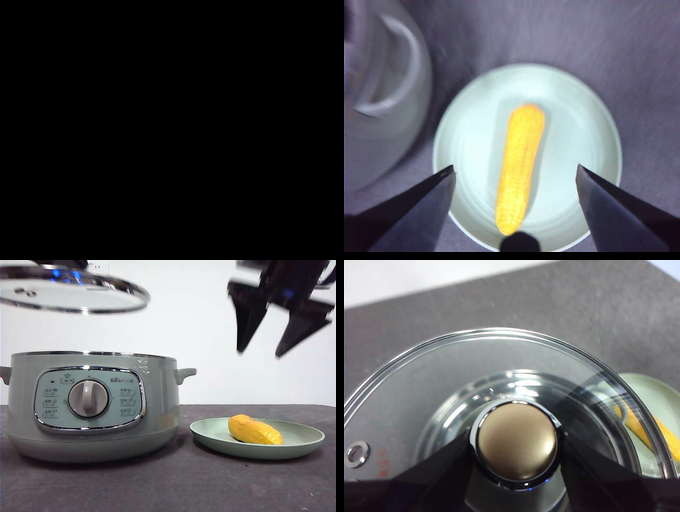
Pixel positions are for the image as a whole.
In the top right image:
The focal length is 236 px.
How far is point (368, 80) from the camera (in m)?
0.171
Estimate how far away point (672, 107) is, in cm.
28.1
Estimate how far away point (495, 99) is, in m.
0.286
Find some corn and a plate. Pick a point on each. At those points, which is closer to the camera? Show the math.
Corn: at (520, 166), depth ≈ 23.9 cm
Plate: at (581, 130), depth ≈ 27.5 cm
Compare the depths: 23.9 < 27.5
Closer to the camera: corn
